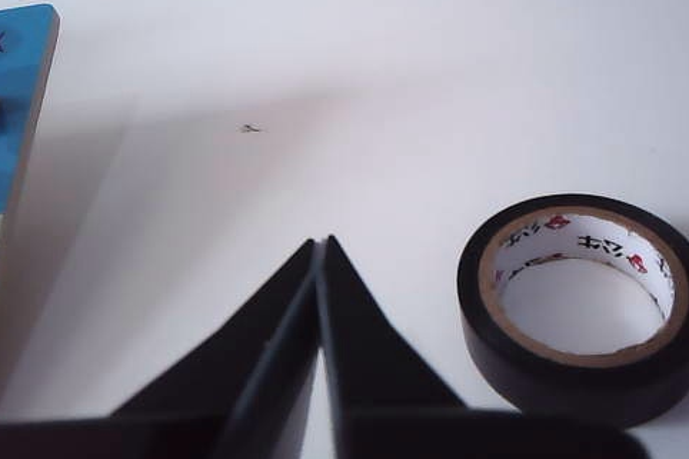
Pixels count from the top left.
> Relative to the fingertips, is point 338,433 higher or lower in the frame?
lower
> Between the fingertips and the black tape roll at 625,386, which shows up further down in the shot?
the black tape roll at 625,386
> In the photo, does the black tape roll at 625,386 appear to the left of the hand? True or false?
false
